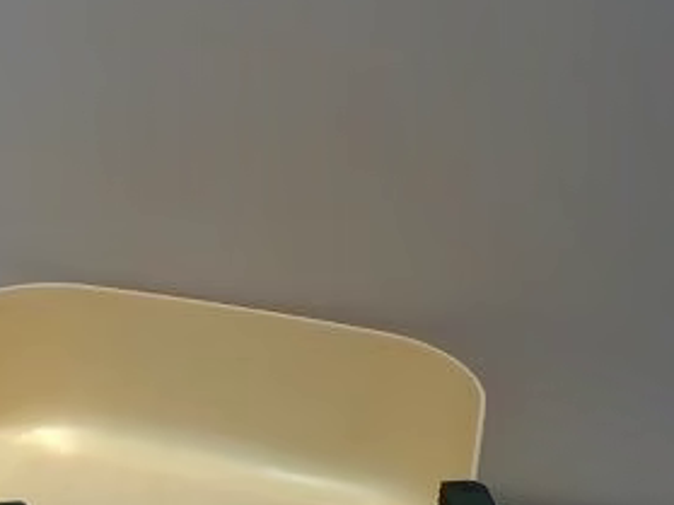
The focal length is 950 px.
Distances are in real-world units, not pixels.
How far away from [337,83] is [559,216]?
0.344 ft

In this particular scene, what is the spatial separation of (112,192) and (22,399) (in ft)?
0.383

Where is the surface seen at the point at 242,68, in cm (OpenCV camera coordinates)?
(-4.0, -7.6, 40.1)

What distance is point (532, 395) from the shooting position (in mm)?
436

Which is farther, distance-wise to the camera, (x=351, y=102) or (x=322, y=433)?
(x=322, y=433)

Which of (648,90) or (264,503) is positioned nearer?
(648,90)

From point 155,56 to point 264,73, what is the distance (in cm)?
4.8

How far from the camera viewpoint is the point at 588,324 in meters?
0.418

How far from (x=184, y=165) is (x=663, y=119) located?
7.66 inches

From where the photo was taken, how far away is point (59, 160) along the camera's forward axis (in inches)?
17.13

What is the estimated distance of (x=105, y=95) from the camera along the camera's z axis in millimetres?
417

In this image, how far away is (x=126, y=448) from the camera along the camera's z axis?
45.6 centimetres

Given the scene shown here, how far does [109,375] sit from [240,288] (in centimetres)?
8.0

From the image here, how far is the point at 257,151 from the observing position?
0.415m

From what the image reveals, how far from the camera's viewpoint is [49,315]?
1.475 ft

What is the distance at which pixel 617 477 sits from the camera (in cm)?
44.3

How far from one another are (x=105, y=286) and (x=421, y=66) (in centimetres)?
18.4

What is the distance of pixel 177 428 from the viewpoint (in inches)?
17.98

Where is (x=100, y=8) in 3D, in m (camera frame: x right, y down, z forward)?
(-0.101, -0.104, 0.402)

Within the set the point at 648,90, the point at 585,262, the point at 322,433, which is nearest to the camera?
the point at 648,90

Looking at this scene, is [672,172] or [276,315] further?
[276,315]

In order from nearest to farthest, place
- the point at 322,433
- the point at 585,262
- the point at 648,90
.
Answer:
the point at 648,90 → the point at 585,262 → the point at 322,433

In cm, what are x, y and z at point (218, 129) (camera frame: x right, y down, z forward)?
(-5.2, -5.3, 41.5)
